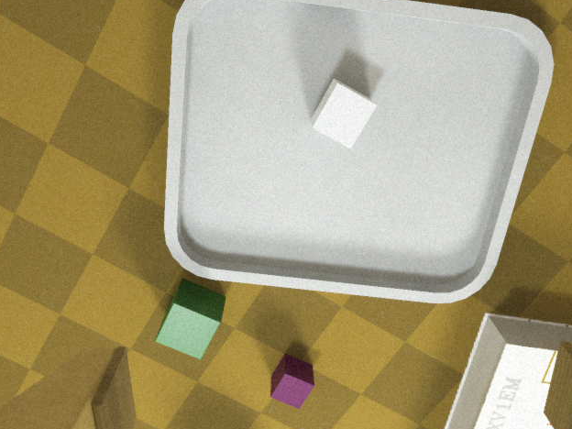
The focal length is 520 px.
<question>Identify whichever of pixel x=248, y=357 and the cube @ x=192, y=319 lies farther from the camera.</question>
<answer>Pixel x=248, y=357</answer>
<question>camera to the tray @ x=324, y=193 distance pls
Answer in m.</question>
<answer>0.301 m</answer>
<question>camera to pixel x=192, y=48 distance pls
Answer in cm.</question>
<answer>27.2 cm</answer>
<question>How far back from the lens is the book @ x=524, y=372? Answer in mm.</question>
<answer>310 mm</answer>
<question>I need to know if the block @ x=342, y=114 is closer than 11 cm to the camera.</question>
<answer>No</answer>
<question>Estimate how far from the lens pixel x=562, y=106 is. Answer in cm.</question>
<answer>28.8 cm</answer>
